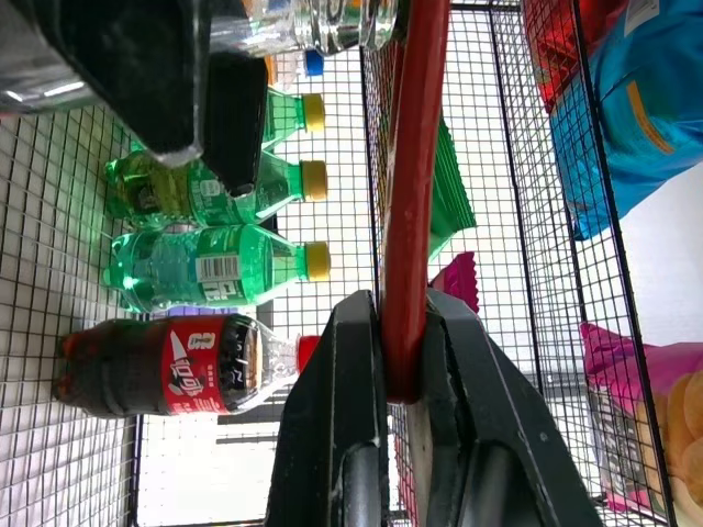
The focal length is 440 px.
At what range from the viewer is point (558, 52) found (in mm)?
367

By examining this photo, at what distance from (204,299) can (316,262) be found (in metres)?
0.085

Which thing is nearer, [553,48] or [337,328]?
[337,328]

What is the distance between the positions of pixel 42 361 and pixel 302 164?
0.215 meters

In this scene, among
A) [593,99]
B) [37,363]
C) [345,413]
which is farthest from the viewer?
[593,99]

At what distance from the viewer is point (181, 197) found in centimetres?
31.1

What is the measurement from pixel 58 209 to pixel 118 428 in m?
0.169

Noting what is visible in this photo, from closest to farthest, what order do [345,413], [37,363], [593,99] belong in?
[345,413]
[37,363]
[593,99]

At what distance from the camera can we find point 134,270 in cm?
30.4

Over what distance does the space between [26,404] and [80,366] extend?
0.030 metres

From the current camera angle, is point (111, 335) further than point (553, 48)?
No

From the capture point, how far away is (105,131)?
318 mm

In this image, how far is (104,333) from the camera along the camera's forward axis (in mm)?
255

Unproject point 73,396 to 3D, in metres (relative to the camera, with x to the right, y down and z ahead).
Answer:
(-0.155, 0.076, 0.245)

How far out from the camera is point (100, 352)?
247mm

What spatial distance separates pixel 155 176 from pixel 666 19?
345 mm

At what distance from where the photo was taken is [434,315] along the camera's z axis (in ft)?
0.257

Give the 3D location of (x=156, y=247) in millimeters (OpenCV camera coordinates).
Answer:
(-136, -11, 311)

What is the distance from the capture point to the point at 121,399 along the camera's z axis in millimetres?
242

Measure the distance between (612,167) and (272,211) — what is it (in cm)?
24.9

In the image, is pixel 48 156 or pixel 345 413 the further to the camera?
pixel 48 156

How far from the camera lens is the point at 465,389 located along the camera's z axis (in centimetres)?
6.3

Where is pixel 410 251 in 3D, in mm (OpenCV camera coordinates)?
(10, -2, 70)
